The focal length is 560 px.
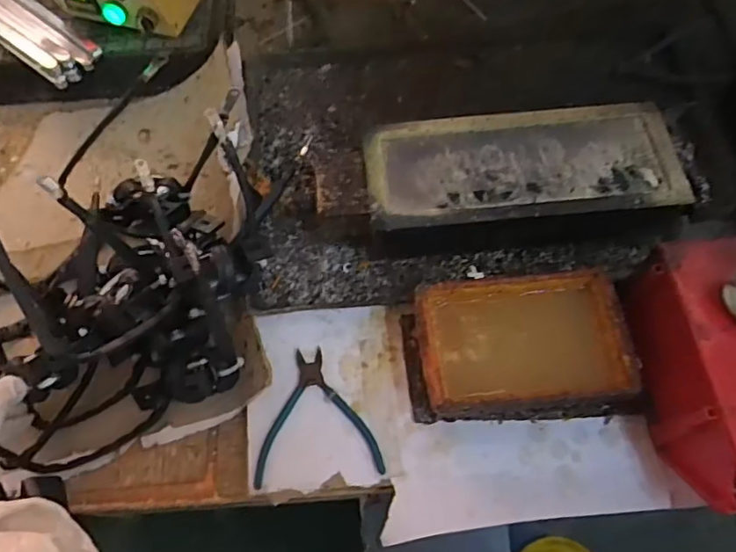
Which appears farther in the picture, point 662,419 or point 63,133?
point 63,133

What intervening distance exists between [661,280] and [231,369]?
438mm

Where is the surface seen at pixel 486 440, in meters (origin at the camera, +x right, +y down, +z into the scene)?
(0.120, 0.167, 0.570)

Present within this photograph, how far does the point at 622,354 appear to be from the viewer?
1.803 feet

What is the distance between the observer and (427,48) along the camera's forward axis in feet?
2.696

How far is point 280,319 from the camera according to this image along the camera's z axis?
0.638 m

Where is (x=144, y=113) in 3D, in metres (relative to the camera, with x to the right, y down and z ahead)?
(-0.315, -0.229, 0.793)

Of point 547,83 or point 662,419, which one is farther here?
point 547,83

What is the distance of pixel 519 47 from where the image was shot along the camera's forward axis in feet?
2.607

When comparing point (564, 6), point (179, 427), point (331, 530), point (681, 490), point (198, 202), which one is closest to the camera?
point (681, 490)

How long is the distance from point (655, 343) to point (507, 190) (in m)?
0.217

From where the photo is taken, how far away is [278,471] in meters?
0.570

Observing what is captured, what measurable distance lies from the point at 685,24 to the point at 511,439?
64.6cm

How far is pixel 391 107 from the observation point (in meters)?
0.774

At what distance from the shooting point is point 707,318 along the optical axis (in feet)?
1.641

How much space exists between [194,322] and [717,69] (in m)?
0.723

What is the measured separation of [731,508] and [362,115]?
0.585 meters

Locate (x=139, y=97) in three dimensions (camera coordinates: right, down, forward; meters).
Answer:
(-0.325, -0.255, 0.801)

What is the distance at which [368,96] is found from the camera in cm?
77.4

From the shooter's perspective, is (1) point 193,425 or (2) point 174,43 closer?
(1) point 193,425

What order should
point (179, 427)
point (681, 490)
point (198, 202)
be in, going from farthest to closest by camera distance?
point (198, 202) → point (179, 427) → point (681, 490)

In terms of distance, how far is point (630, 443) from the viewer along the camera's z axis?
23.08 inches

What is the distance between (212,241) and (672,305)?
0.482 meters
